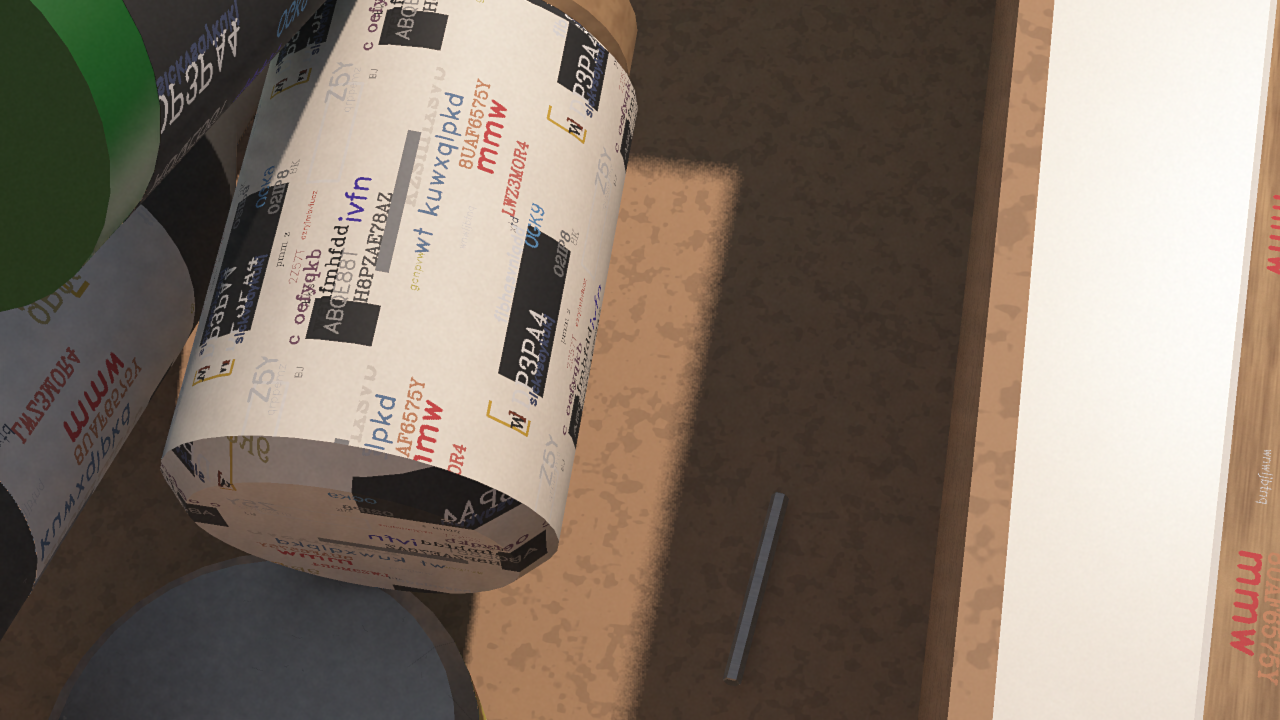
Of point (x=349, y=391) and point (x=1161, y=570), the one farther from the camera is point (x=1161, y=570).
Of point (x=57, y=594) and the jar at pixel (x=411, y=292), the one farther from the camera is point (x=57, y=594).
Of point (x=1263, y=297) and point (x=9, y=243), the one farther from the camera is point (x=1263, y=297).
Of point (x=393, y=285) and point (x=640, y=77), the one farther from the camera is point (x=640, y=77).
